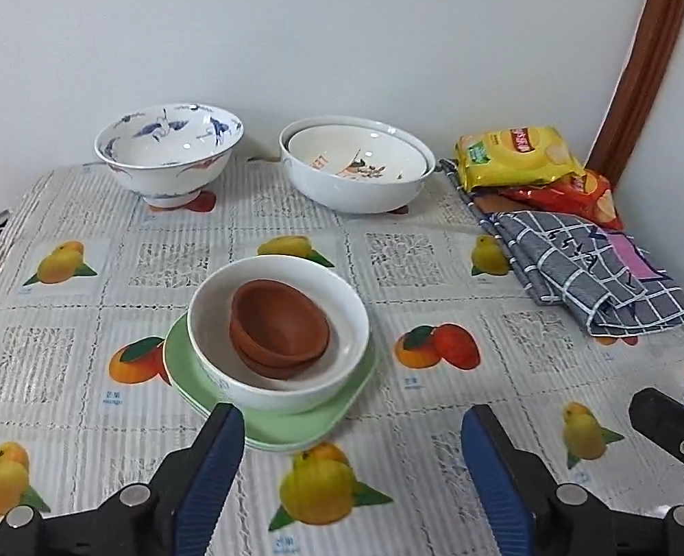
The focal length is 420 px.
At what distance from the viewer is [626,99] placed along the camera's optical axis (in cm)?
61.2

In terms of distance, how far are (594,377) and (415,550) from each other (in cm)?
27.1

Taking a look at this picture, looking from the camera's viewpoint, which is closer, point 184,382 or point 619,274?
point 184,382

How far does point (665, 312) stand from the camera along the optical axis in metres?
0.43

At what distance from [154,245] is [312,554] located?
34.1 centimetres

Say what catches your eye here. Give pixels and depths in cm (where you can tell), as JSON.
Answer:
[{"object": "blue-and-white footed bowl", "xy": [168, 160]}, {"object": "table", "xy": [86, 376], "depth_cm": 29.5}, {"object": "large white bowl", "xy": [360, 188], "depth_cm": 44.7}, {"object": "checked towel", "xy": [587, 267]}]

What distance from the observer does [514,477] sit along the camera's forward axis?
7.5cm

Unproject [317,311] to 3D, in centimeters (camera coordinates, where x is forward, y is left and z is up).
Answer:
(31.3, 1.8, -2.5)

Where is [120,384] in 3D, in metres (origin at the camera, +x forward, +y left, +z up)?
(0.298, 0.178, -0.083)

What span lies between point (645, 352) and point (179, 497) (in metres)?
0.54

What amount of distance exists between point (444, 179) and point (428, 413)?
41.6cm

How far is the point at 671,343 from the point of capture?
1.428 feet

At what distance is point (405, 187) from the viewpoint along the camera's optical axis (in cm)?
46.1

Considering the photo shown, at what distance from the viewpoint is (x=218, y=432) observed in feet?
0.31

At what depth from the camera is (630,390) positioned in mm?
371

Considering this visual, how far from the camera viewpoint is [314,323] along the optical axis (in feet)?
1.00

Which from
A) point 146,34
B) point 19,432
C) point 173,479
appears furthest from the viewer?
point 146,34

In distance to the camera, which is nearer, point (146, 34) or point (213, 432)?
point (213, 432)
